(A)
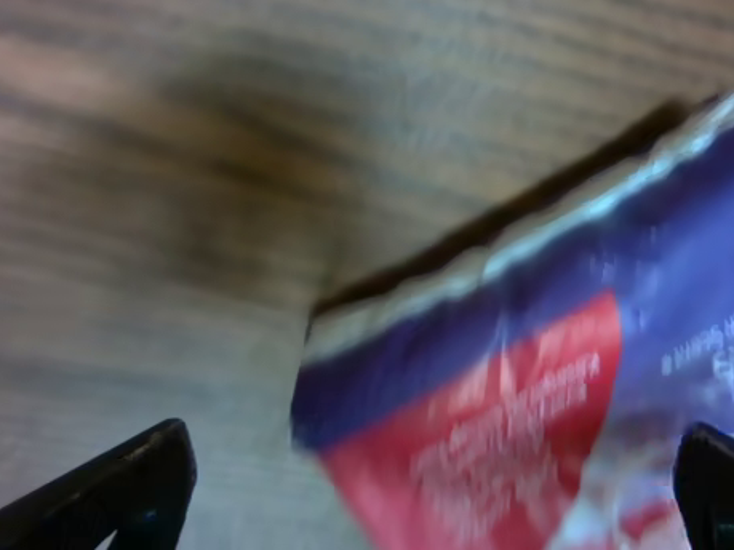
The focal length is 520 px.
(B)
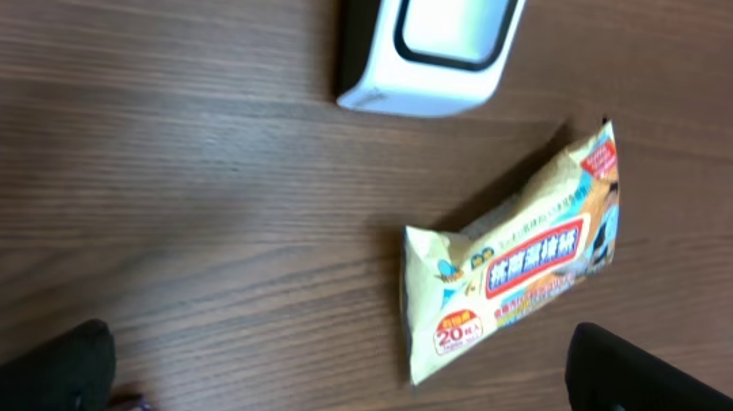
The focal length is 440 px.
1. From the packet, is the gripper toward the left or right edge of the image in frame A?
left
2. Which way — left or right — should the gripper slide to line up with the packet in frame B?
right
